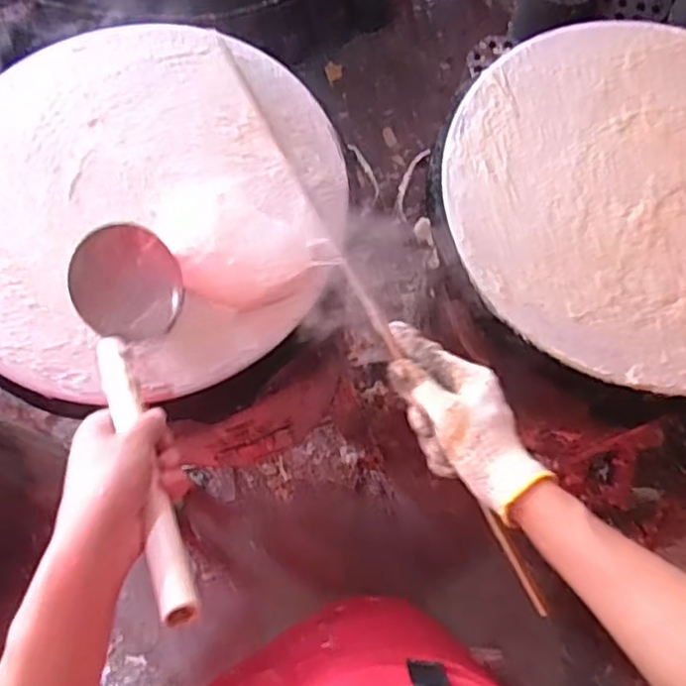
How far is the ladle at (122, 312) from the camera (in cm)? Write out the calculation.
Opposite edges: (89, 232), (196, 614)
Real span ≈ 27.4 cm
Apparent span = √((196 - 89)² + (614 - 232)²) = 397 px
Focal length ≈ 670 px
Depth = focal length · real span / apparent span = 670 · 27.4 / 397 = 46.2 cm
